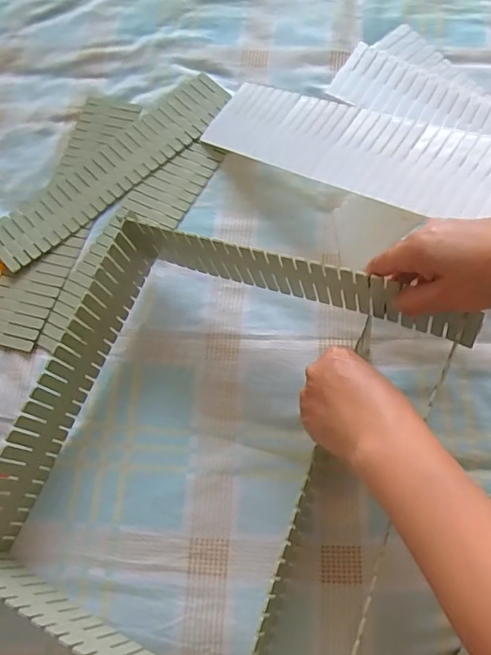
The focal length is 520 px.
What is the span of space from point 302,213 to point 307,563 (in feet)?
1.136

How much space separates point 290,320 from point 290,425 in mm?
103

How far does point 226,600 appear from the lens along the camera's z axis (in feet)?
1.355

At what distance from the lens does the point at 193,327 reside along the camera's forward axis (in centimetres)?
51.2

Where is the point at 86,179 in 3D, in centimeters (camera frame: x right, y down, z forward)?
(-17.6, -16.5, 58.7)

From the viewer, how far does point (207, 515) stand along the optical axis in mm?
437

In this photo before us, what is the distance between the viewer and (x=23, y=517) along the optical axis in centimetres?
45.0

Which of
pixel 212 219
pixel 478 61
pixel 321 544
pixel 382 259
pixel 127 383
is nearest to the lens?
pixel 382 259

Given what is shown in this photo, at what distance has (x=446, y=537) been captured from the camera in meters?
0.239

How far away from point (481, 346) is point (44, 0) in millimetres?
685

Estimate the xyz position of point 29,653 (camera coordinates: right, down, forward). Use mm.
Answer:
(-171, 259, 412)

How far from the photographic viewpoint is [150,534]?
0.433 m

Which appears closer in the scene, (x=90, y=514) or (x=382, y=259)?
(x=382, y=259)

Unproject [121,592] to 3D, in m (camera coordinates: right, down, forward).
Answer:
(-0.100, 0.215, 0.419)

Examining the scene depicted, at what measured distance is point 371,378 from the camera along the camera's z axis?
357 mm

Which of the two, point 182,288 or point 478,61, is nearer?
point 182,288

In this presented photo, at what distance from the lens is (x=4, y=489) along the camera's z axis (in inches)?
16.65

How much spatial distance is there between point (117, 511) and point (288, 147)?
0.382 meters

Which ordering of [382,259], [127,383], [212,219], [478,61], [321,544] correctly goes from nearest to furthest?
[382,259] < [321,544] < [127,383] < [212,219] < [478,61]

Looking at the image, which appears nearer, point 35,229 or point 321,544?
point 321,544

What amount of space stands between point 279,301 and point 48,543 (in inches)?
11.69

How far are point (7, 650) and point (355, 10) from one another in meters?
0.772

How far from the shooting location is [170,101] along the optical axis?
24.16 inches
